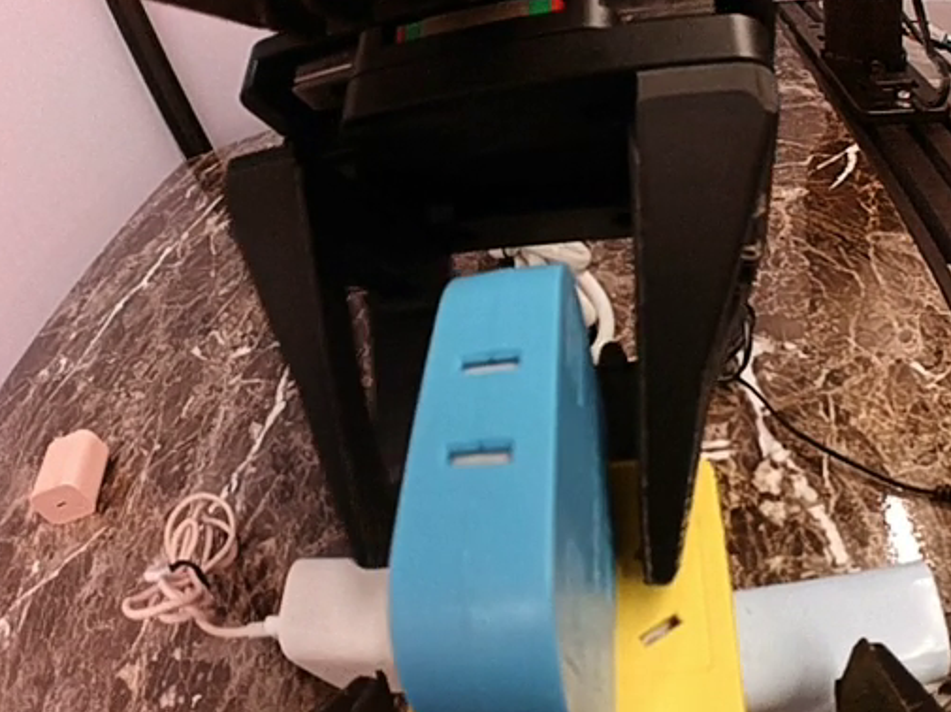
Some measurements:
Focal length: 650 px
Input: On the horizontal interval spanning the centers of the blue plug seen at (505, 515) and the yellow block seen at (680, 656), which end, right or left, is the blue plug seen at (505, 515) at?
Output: Left.
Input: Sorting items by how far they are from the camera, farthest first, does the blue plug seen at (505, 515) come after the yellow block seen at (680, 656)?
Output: Yes.
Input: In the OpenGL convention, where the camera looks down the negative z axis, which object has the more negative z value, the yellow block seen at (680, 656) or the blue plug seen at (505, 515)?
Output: The yellow block.
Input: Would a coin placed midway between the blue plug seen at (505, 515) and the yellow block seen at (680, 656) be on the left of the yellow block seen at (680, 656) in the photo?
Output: Yes.
